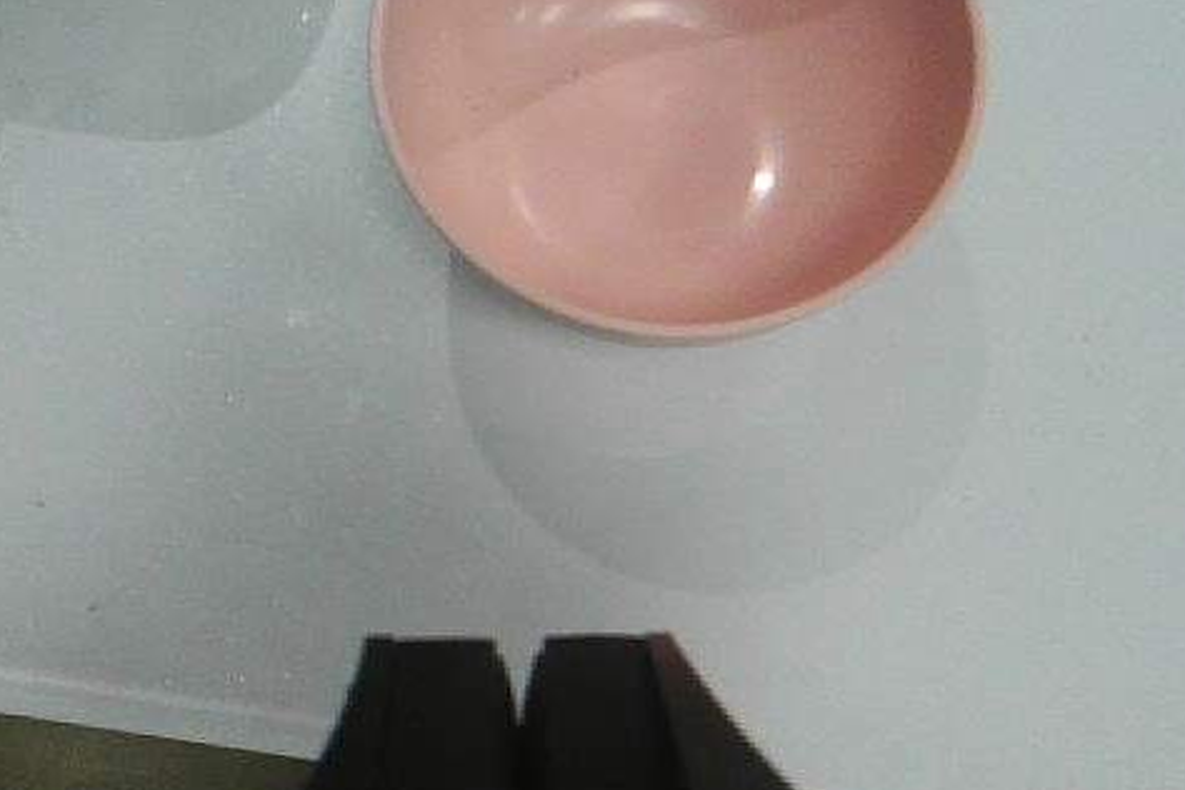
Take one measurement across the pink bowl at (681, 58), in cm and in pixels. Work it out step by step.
True size ~ 13.3 cm
Opposite edges: (376, 82), (981, 82)
Size in the image = 981 - 376 = 605 px
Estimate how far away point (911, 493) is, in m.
0.308
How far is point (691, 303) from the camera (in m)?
0.305
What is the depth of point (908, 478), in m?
0.309
